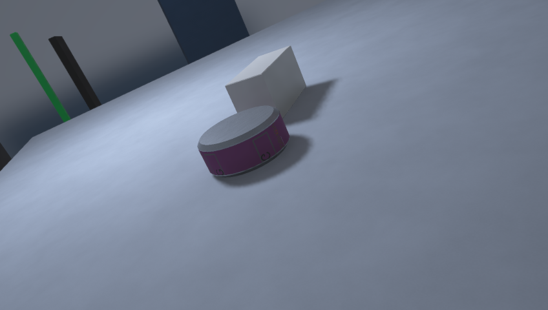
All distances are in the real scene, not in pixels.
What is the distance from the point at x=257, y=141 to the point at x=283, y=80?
154 mm
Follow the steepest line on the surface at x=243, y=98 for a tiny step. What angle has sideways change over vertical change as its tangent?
0 degrees
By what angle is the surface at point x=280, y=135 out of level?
90 degrees
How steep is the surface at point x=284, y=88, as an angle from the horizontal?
90 degrees
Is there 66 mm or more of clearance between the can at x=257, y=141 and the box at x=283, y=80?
nope
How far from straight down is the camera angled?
69 degrees
